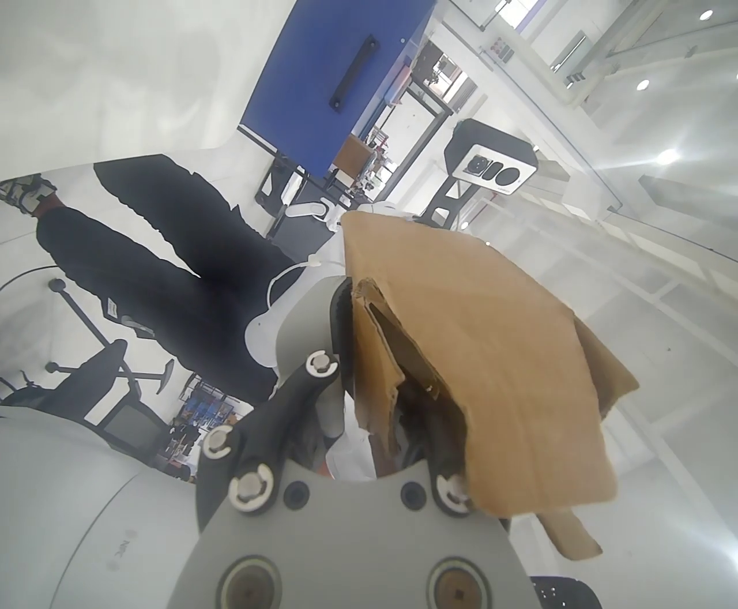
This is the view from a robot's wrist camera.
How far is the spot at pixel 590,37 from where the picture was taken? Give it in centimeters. 427.0 centimeters
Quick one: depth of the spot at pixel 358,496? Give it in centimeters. 6.0 centimeters
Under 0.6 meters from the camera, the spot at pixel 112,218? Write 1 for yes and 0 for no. 0
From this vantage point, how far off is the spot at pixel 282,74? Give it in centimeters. 51.4 centimeters
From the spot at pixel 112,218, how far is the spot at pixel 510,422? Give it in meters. 1.706 meters
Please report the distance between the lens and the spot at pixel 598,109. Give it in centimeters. 484.5 centimeters
